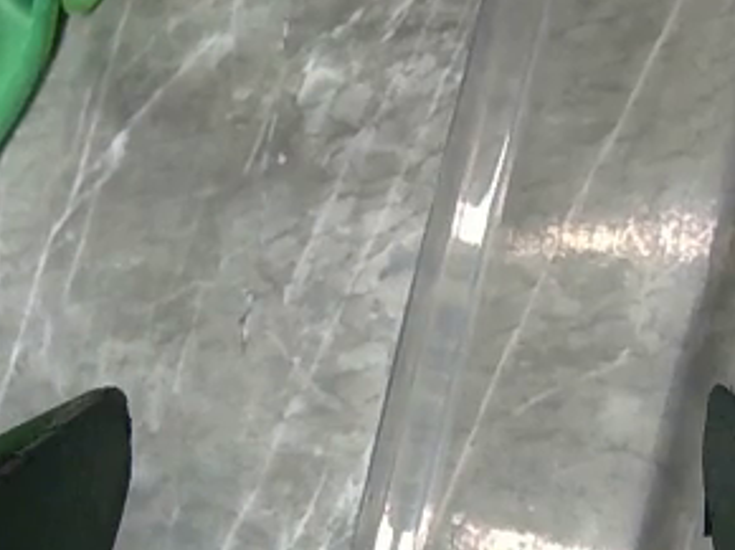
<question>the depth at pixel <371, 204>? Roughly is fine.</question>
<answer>From the lens, pixel <371, 204> is about 0.38 meters away.</answer>
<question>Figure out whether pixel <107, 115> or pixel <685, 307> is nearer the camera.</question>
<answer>Of pixel <685, 307> and pixel <107, 115>, the one in front from the camera's view is pixel <685, 307>.</answer>
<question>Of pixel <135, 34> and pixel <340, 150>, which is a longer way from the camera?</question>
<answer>Between pixel <340, 150> and pixel <135, 34>, the one that lies farther from the camera is pixel <135, 34>.</answer>
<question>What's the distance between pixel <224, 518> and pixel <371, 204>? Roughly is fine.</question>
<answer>From pixel <224, 518> to pixel <371, 204> it is 0.15 meters.</answer>
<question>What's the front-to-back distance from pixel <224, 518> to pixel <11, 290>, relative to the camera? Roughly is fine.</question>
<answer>Pixel <11, 290> is farther from the camera than pixel <224, 518> by 0.14 meters.</answer>
